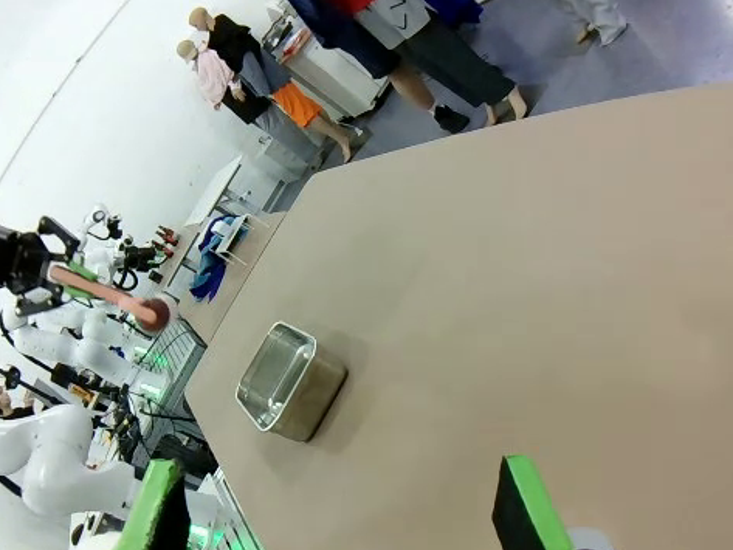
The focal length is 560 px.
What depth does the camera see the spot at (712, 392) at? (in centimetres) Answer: About 29 cm.
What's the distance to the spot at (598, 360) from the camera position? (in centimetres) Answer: About 38 cm.
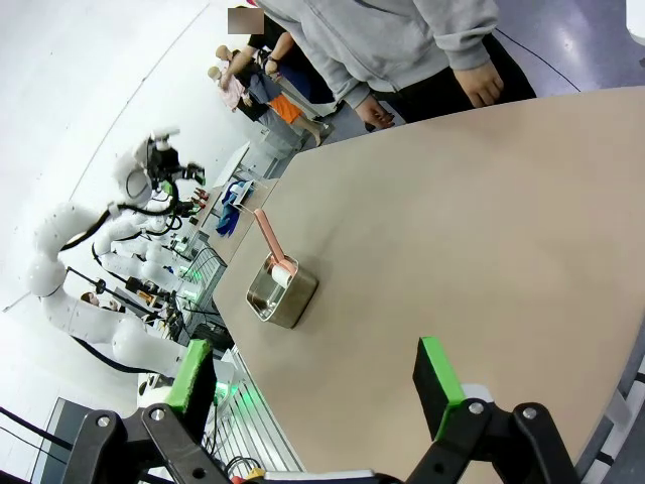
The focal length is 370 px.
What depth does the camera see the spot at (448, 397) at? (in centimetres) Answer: About 9 cm.
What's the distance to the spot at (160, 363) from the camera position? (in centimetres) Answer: About 96 cm.
